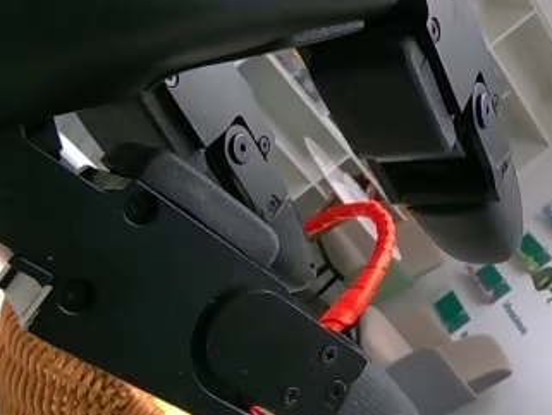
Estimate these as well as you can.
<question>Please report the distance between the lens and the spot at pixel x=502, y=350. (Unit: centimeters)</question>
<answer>282.0</answer>
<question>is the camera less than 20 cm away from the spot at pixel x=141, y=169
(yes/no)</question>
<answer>yes</answer>
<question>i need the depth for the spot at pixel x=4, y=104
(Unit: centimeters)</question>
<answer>6.5</answer>
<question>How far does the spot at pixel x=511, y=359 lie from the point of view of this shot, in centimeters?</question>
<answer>293.7</answer>
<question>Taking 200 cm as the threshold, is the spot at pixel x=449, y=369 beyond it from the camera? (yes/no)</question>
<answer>yes</answer>
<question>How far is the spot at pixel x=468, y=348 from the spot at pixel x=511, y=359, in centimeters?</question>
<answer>25.1</answer>
